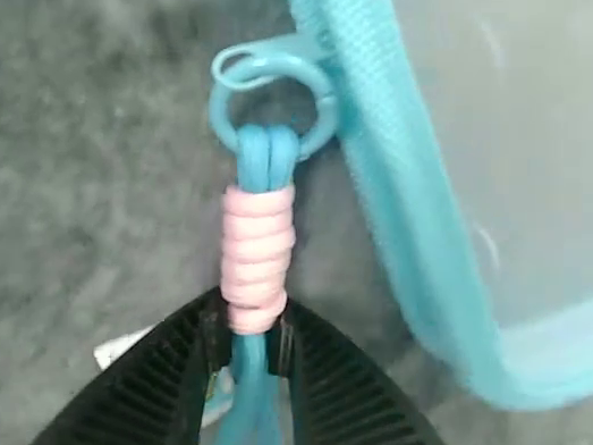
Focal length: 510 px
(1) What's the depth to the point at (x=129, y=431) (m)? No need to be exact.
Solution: Around 0.08m.
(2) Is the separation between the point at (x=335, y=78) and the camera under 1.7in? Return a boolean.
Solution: False
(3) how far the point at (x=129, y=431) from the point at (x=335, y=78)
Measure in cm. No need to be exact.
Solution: Around 7cm.
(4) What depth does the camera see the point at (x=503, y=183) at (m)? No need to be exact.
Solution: Around 0.12m.
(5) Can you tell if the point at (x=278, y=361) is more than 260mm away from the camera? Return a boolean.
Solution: False
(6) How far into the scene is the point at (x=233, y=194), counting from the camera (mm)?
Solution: Around 101mm.
